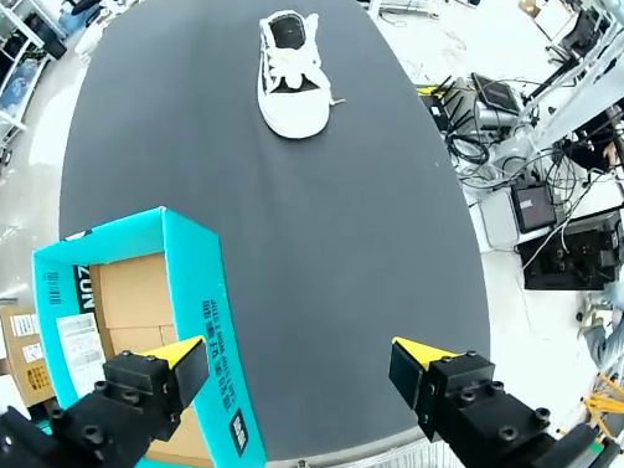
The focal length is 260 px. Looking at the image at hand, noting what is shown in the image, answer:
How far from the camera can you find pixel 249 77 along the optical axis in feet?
1.216

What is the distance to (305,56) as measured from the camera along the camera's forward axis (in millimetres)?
284

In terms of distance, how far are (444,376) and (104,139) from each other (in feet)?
1.862

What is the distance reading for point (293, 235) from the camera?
33.2 centimetres

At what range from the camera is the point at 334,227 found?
335 mm

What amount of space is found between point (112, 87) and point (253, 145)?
1.319 feet

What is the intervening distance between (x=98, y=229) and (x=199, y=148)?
0.683 feet

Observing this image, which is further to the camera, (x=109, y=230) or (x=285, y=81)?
(x=285, y=81)

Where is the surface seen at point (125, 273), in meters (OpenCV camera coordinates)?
(-0.275, 0.055, 0.315)

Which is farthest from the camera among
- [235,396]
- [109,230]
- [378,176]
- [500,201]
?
[500,201]

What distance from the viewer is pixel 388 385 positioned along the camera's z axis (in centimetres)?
30.3

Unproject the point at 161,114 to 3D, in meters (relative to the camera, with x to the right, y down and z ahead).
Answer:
(-0.252, -0.208, 0.362)

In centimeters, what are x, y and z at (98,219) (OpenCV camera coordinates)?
(-35.8, -3.2, 33.5)

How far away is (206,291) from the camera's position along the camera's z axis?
25.1cm

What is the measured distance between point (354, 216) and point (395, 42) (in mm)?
1650

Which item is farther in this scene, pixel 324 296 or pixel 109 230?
pixel 324 296

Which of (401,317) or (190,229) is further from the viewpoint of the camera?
(401,317)

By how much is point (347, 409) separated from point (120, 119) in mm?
617

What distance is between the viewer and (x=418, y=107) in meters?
0.366

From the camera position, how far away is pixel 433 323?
0.317 meters

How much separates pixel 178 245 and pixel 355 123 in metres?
0.291

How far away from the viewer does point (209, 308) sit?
0.247 m

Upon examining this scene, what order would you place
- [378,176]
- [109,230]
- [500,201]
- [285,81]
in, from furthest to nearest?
[500,201] → [378,176] → [285,81] → [109,230]
